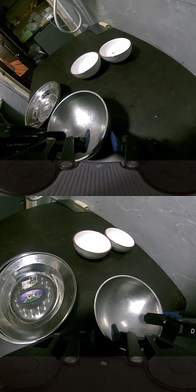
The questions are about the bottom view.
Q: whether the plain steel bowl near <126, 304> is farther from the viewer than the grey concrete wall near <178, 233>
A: no
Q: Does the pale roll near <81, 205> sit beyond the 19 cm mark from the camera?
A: yes
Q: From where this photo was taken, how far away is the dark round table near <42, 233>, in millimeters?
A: 254 mm
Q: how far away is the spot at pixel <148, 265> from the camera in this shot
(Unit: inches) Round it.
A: 12 in
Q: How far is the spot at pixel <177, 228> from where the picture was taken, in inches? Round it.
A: 9 in
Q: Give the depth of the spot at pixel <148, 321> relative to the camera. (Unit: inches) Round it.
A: 7 in
